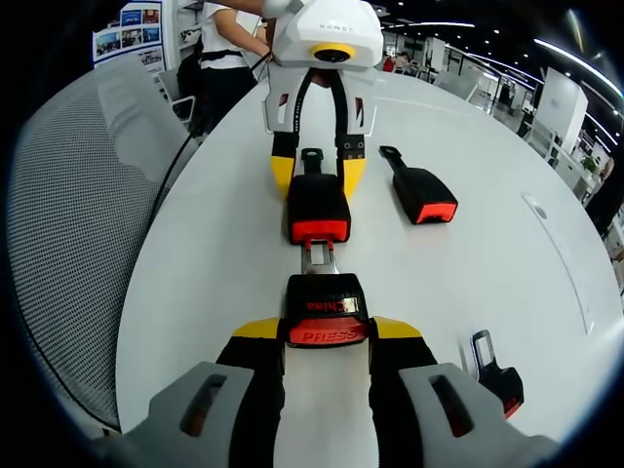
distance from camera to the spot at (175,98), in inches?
46.3 in
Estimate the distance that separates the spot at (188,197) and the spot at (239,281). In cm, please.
14.3 cm
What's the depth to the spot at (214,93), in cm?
89.9 cm
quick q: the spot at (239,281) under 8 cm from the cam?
no
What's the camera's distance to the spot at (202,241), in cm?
17.3 cm
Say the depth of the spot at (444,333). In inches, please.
4.7 in
